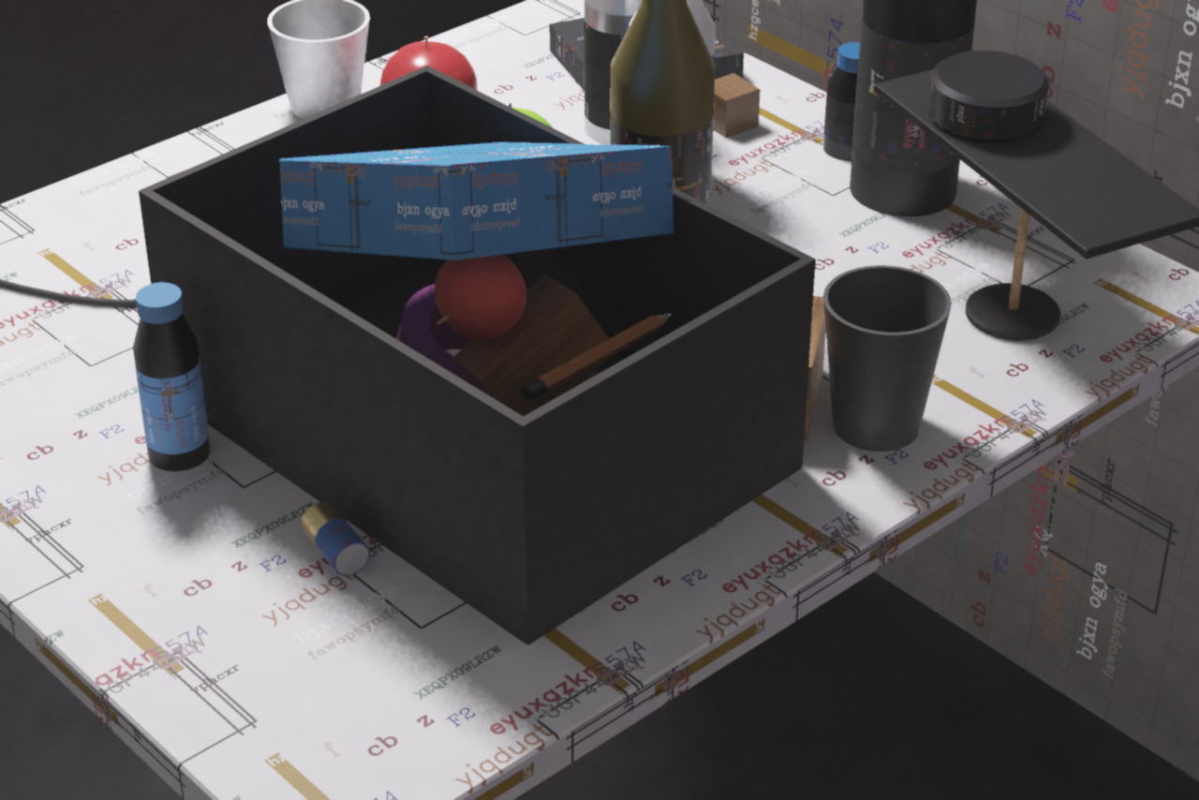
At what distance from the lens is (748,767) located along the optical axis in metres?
2.211

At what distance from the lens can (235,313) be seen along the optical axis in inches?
60.24

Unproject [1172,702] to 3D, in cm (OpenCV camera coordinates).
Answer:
(54.3, 28.6, 218.0)

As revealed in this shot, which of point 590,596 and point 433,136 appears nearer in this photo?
point 590,596

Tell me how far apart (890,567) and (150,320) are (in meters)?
1.112

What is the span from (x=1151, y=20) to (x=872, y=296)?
1.463 ft

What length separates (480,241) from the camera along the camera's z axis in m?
1.421

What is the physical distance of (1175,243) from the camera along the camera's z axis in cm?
195.4

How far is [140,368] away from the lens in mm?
1540

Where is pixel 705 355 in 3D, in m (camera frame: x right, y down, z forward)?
(0.067, -0.028, 1.443)

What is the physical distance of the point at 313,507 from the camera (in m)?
1.509

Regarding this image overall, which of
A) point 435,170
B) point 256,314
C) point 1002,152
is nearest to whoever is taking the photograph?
point 435,170

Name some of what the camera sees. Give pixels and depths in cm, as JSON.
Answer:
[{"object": "box", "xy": [476, 199], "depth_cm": 141.5}, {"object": "block", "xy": [534, 348], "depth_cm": 148.9}]

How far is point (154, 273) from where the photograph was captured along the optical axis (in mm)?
1590

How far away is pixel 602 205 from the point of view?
4.919ft

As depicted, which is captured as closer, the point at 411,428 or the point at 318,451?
the point at 411,428

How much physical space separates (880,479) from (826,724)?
2.406 ft

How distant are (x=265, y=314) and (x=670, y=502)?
11.46 inches
